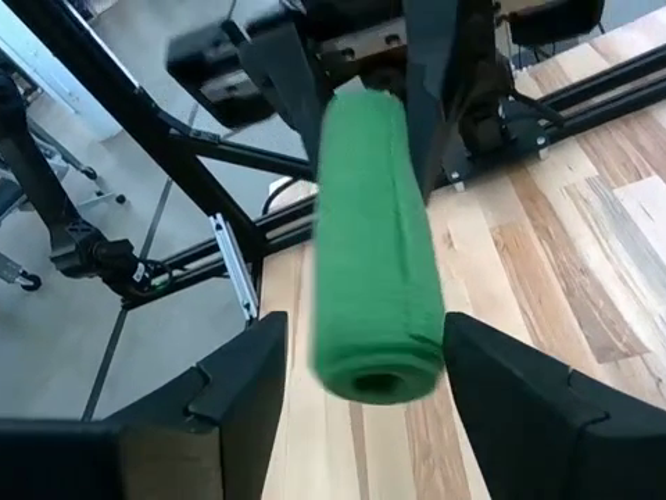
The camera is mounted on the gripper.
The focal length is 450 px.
[request] Who is nearer to the camera, the surface at (251, 249) or the surface at (443, 260)?
[reply] the surface at (443, 260)
[request] Estimate the distance between the camera and the surface at (293, 22). No need to be exact.
[reply] about 18 centimeters
[request] From the camera, how far is the surface at (189, 346)? No need to be exact.
[reply] about 205 centimeters
[request] In three-dimensional space, how far apart are the surface at (269, 86) and the surface at (443, 260)? No need to be exact.
[reply] about 39 centimeters
[request] Depth reading at the surface at (210, 134)? No need to be exact.
[reply] about 56 centimeters
[request] whether the surface at (269, 86) is farther from the viewer than the surface at (138, 364)
[reply] nope
